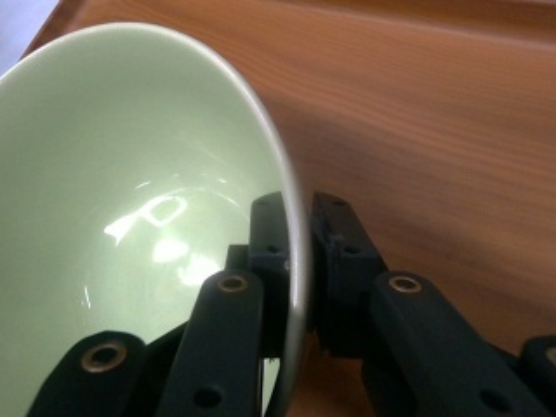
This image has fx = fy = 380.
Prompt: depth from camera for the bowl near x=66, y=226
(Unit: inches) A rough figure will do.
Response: 6

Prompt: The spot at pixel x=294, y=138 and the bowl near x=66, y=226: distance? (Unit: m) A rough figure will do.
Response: 0.10

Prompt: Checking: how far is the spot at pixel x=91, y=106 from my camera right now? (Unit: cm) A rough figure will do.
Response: 13

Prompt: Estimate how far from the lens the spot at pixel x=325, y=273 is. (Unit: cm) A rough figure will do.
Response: 8

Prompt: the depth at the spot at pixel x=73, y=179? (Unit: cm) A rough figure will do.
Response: 15

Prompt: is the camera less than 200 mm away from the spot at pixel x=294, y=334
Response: Yes.

